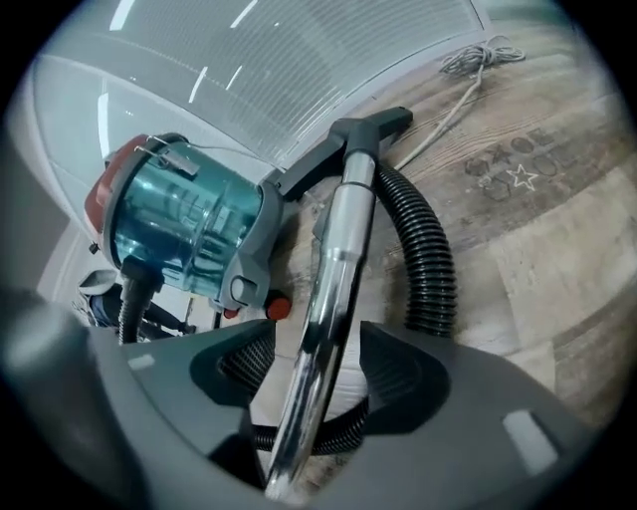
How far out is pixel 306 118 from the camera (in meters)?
0.451

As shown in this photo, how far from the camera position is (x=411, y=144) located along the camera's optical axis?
17.4 cm

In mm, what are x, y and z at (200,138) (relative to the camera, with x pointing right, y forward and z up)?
(-524, 459, 499)

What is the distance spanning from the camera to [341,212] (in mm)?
115

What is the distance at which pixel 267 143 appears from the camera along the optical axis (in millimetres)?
531

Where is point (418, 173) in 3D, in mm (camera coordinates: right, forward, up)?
(129, 160, 101)

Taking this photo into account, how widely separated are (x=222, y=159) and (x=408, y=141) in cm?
76.1

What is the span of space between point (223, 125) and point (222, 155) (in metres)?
0.147

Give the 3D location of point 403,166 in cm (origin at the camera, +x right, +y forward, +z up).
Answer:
(12.1, 18.0, 12.1)

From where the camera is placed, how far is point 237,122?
43.7 cm

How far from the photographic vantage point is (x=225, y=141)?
49.7cm

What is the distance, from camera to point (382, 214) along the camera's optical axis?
0.606 ft

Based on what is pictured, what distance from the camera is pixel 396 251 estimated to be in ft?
0.510

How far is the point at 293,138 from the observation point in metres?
0.521

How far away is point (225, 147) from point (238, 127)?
0.118 metres

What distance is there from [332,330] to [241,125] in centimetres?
73.7

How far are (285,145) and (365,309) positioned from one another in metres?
0.670
